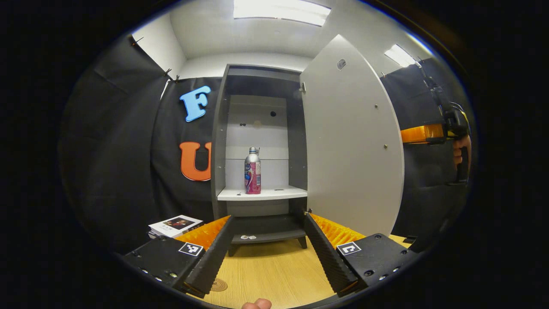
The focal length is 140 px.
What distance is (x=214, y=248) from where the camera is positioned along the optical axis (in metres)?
0.077

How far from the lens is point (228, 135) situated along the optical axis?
2.302 feet

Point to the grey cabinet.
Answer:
[219, 141]

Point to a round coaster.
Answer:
[218,284]

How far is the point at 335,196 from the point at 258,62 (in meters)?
1.975

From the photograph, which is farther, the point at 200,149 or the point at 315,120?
the point at 200,149

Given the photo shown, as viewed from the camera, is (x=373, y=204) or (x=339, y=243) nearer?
(x=339, y=243)

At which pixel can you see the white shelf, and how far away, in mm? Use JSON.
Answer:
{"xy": [274, 194], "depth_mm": 489}

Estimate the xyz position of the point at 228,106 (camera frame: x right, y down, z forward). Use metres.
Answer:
(-0.243, -0.306, 0.669)

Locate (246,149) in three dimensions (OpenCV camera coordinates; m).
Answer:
(-0.144, -0.040, 0.721)

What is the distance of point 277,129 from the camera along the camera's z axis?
78.2 centimetres

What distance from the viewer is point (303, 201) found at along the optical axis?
0.570 metres

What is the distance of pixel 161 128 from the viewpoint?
74.9 cm

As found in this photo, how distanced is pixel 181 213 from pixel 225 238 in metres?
0.951

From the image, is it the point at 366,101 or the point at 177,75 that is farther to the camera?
the point at 177,75

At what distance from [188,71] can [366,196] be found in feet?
6.953

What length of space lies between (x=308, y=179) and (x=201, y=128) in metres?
0.811

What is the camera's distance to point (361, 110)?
0.264 meters

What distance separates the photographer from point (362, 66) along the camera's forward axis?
21.8 cm

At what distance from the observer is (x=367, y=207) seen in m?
0.245
